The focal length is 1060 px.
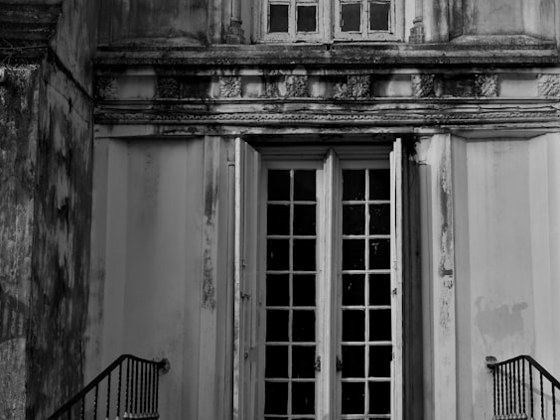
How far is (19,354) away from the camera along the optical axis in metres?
8.02

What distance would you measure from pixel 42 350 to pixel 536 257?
4.38 m

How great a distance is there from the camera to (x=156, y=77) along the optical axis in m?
9.97

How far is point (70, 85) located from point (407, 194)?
309 centimetres

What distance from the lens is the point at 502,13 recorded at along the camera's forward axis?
1003 cm

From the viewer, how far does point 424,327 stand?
9482 millimetres

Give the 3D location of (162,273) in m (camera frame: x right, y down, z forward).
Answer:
(-1.06, 0.58, 9.70)

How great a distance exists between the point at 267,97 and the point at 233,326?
2.12m

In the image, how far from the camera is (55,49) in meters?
8.73

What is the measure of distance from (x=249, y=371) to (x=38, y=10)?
358cm

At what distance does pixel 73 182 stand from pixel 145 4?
2064mm

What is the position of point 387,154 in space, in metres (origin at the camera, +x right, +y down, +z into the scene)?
(1.01, -0.52, 9.97)

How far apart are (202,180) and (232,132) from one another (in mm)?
522

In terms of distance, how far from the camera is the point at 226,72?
390 inches

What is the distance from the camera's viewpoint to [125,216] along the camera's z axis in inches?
386

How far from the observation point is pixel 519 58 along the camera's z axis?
9706 mm

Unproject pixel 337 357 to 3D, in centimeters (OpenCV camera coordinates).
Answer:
(52, 135, 964)

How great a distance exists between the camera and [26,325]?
8086 millimetres
